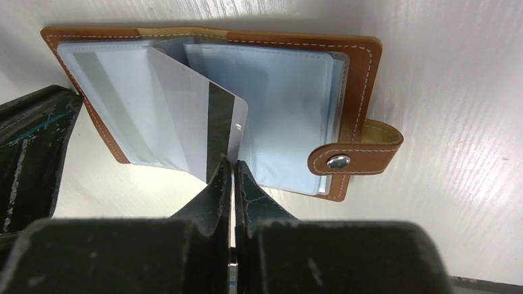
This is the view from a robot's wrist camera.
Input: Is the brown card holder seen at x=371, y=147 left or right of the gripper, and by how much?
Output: 5.7 cm right
